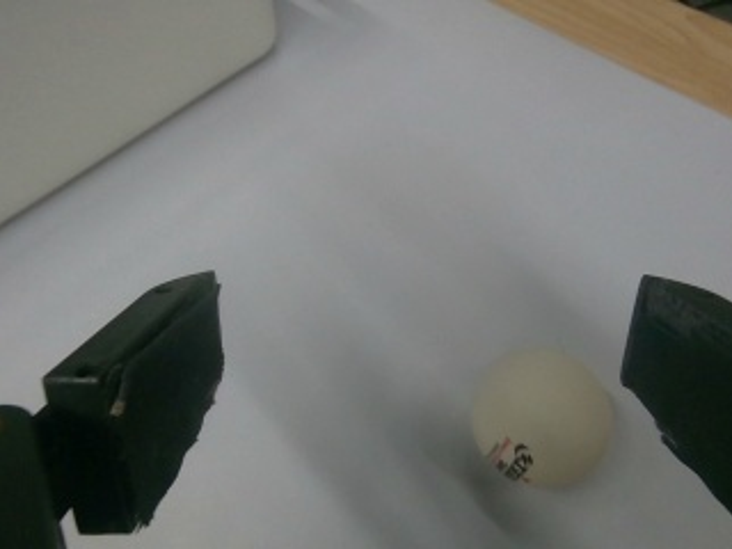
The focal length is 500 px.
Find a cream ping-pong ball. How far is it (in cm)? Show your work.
Location: (543, 406)
Opposite edges: (477, 400), (609, 436)
Apparent span = √((609 − 477)² + (436 − 400)²) = 137 px
Actual span ≈ 3.7 cm
Distance from the camera = focal length × actual span / apparent span = 500 × 3.7 / 137 = 13.5 cm
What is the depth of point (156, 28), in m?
0.210
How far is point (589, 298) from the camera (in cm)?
18.9
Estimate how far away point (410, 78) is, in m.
0.256
